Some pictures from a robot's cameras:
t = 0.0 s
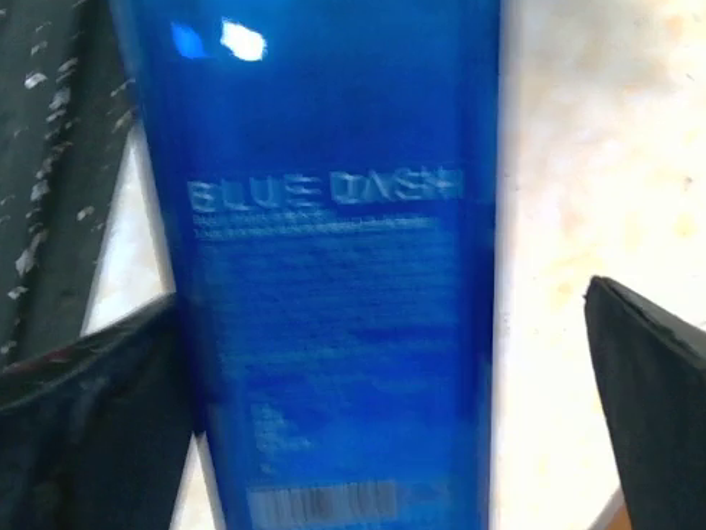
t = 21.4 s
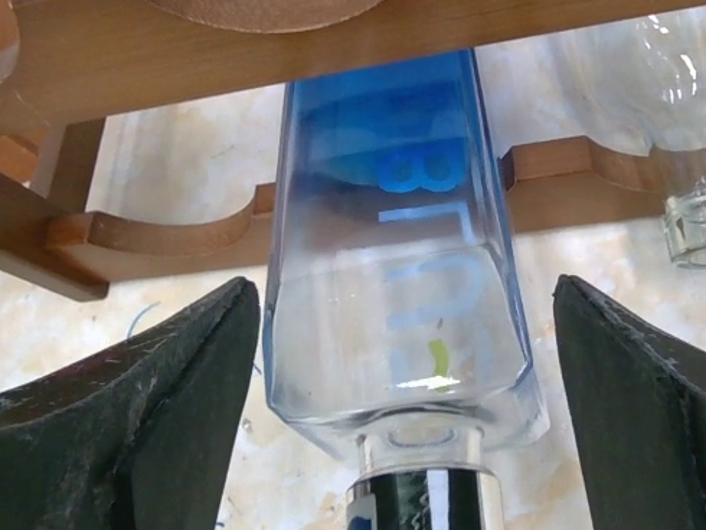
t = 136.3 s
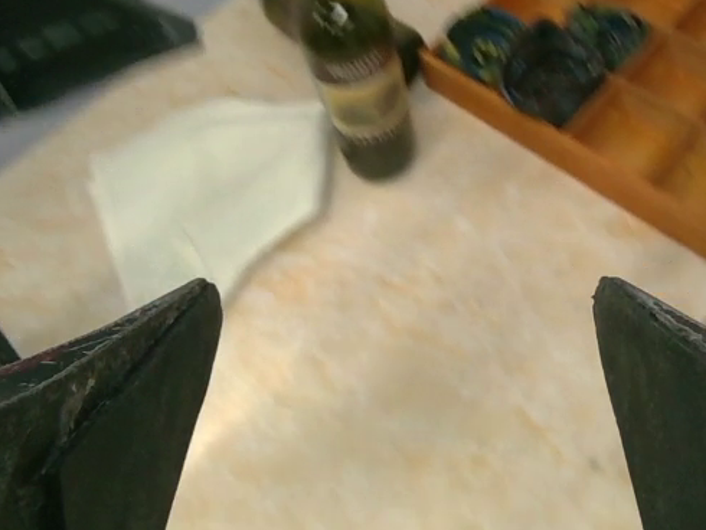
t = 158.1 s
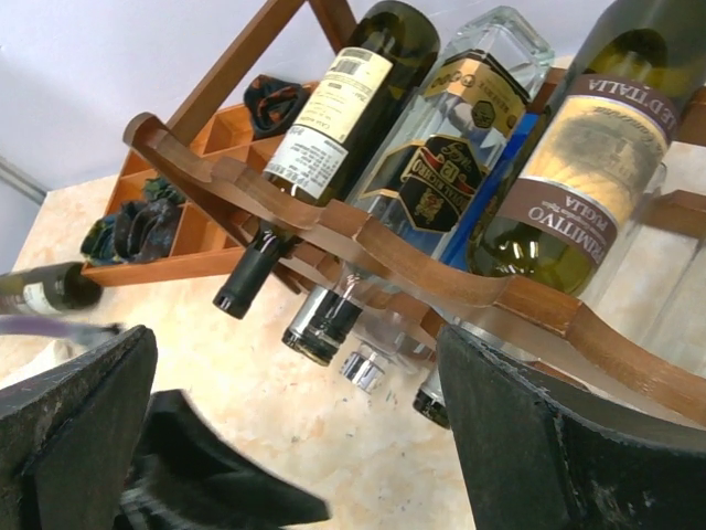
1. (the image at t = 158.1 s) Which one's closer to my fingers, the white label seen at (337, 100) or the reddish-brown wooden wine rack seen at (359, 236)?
reddish-brown wooden wine rack
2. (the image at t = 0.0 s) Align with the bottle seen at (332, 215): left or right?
left
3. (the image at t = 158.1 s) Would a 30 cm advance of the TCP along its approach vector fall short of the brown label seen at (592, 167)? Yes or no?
No
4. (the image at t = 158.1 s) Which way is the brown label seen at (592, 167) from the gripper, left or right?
right
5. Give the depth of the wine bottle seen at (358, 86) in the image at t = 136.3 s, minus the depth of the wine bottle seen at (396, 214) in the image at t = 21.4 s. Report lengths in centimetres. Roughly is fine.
33
